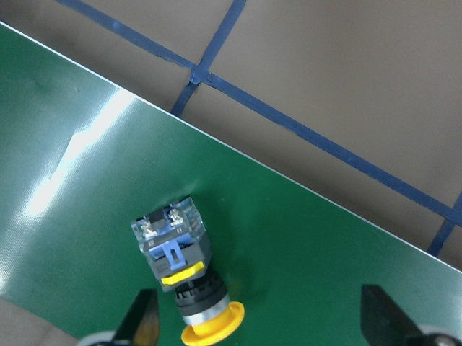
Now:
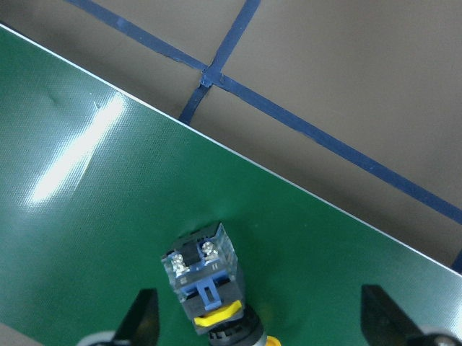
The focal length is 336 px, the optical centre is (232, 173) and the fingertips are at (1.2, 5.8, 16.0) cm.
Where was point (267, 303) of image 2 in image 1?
[233, 271]
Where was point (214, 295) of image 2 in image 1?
[178, 257]
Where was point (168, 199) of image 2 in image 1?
[147, 177]
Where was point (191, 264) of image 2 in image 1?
[158, 228]
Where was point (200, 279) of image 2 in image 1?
[166, 241]
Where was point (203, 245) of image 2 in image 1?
[170, 212]
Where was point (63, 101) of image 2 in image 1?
[46, 85]
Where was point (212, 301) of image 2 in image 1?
[177, 262]
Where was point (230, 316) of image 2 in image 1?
[193, 274]
